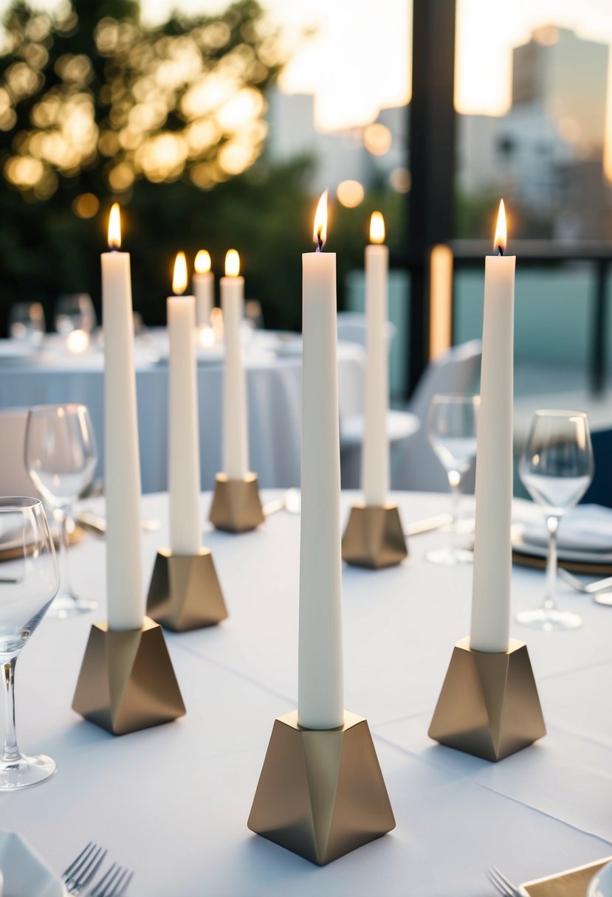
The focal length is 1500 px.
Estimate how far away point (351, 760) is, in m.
0.853
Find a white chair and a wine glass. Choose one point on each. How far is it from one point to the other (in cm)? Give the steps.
White chair: pixel (419, 448), depth: about 274.3 cm
Wine glass: pixel (556, 493), depth: about 116.2 cm
Gap across the image: about 3.9 cm
Depth gap = 274.3 - 116.2 = 158.1 cm
Total distance = sqrt(gap across the image^2 + depth gap^2) = sqrt(3.9^2 + 158.1^2) = 158.1 cm
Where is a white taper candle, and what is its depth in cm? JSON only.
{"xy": [320, 501], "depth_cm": 83.2}
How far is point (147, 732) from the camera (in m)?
0.971
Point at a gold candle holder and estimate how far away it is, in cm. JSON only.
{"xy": [321, 789], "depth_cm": 84.6}
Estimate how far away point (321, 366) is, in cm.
82.3
